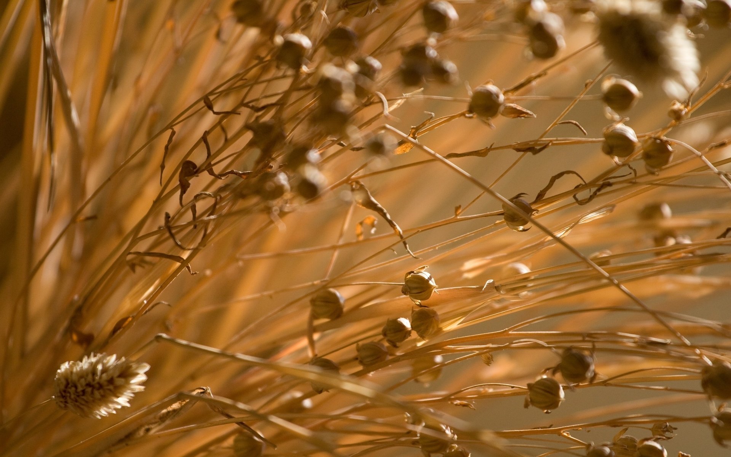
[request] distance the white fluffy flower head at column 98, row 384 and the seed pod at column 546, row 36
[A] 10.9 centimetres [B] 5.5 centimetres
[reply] A
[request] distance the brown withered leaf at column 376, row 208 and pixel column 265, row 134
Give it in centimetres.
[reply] 2.8 centimetres
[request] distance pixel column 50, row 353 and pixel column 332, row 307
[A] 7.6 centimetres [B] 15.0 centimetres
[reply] A
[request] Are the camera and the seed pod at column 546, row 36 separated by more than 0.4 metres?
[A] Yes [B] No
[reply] B
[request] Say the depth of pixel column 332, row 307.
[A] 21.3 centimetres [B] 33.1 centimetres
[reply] A
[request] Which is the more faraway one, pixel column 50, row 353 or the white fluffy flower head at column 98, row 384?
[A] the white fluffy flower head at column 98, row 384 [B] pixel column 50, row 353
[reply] B
